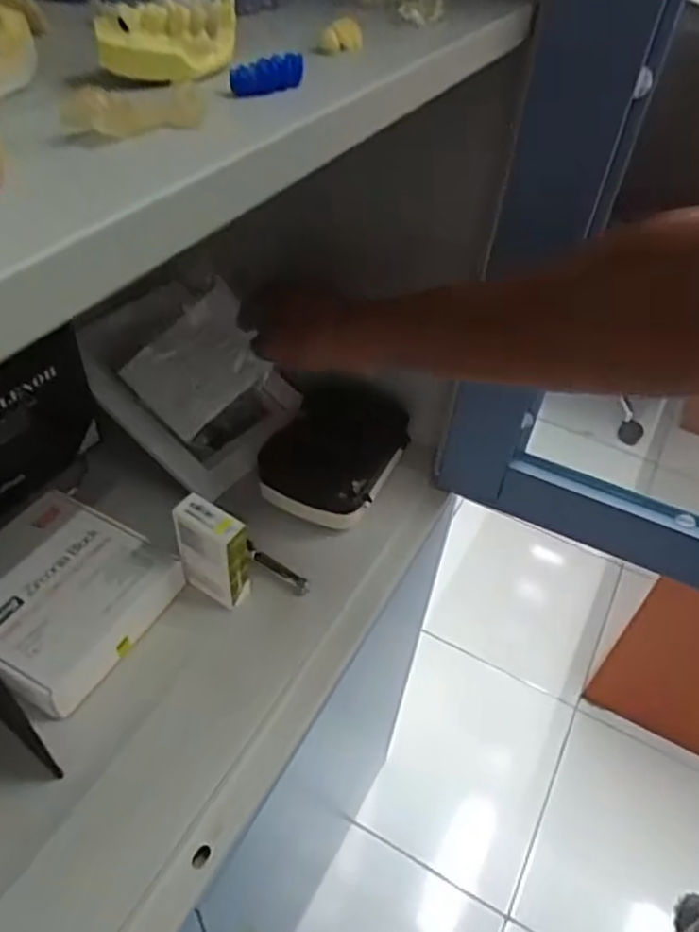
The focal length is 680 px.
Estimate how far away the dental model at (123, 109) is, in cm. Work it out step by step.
Endpoints: (59, 112), (205, 111)
Real span ≈ 4.6 cm
Span in pixels = √((205 - 59)² + (112 - 111)²) = 146 px
Distance = focal length × real span / span in pixels = 680 × 4.6 / 146 = 21.4 cm
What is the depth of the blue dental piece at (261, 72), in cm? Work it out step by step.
Endpoints: (229, 85), (303, 67)
Real span ≈ 2.9 cm
Span in pixels = √((303 - 229)² + (85 - 67)²) = 76 px
Distance = focal length × real span / span in pixels = 680 × 2.9 / 76 = 25.9 cm
